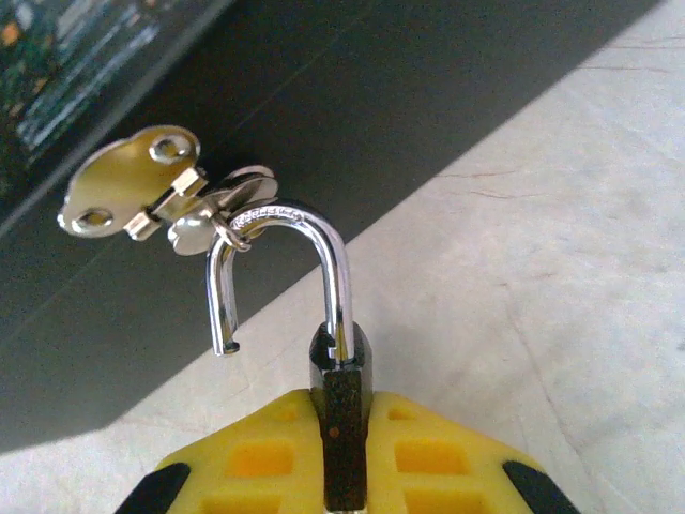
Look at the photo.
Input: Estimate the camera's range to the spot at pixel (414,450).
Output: 3 in.
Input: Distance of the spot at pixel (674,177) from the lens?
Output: 4 in.
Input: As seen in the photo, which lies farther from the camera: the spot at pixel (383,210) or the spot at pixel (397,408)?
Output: The spot at pixel (383,210).
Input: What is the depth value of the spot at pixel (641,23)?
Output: 4 in.
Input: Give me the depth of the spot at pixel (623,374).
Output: 4 in.
